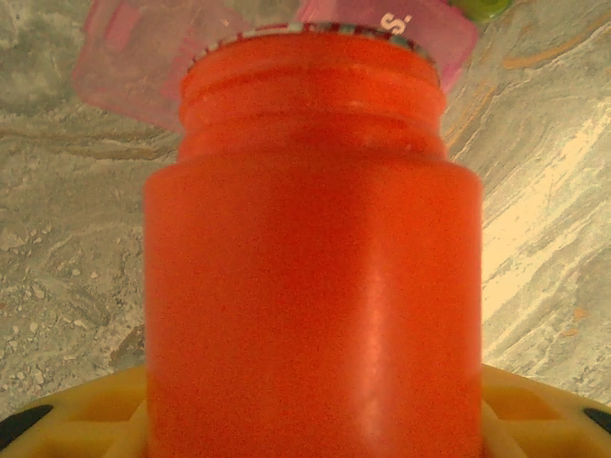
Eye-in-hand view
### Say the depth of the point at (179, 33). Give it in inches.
4.4

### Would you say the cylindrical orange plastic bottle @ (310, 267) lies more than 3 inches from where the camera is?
nope

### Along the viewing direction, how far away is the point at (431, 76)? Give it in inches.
2.5

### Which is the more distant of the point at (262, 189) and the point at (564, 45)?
point at (564, 45)

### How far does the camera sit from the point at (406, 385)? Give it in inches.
2.0

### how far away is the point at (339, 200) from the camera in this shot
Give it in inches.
2.0

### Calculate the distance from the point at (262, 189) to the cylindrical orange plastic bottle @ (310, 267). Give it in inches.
0.5

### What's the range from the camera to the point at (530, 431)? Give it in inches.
2.3

